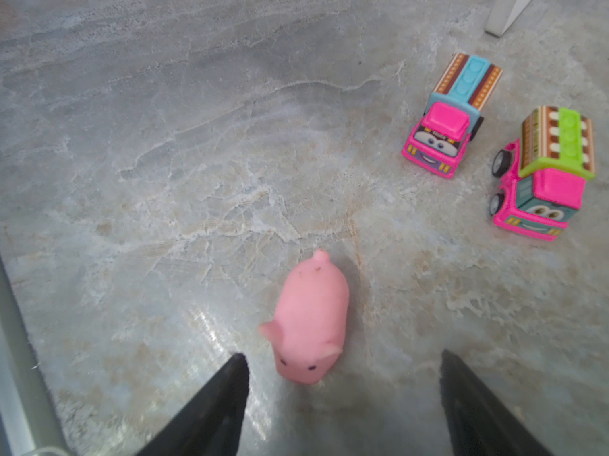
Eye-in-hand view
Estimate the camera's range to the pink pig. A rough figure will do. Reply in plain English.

I'd say 0.10 m.

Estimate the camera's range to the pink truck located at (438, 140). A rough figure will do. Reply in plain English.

I'd say 0.13 m.

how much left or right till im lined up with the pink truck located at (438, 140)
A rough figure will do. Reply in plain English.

Roughly 0.05 m to the right for the pink truck located at (438, 140).

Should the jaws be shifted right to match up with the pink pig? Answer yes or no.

No

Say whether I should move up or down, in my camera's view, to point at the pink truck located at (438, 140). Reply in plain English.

Up in the wrist-cam view.

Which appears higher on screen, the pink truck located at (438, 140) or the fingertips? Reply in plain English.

The pink truck located at (438, 140) is higher in the photo.

